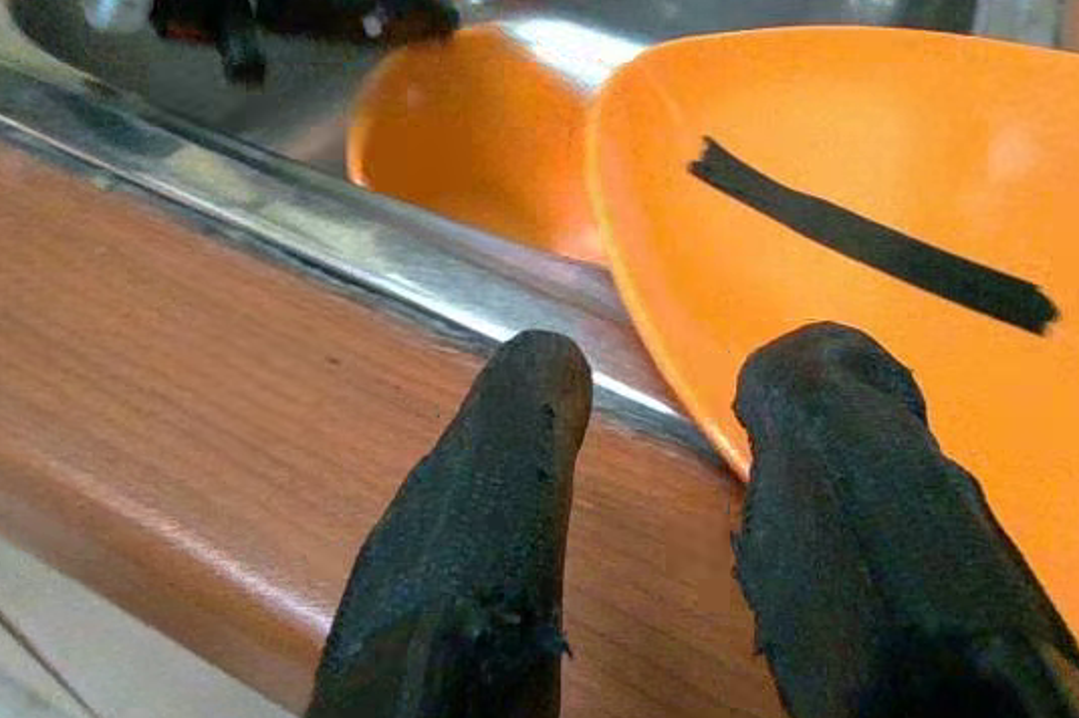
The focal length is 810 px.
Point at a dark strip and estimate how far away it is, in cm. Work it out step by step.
Location: (975, 287)
Edges: (697, 161), (1052, 320)
Span in the image = sqrt((1052 - 697)**2 + (320 - 161)**2) = 389 px
Physical span ~ 9.3 cm
Depth = focal length * physical span / span in the image = 810 * 9.3 / 389 = 19.4 cm
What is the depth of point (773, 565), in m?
0.08
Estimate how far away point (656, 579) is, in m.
0.14
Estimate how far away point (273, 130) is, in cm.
43.9
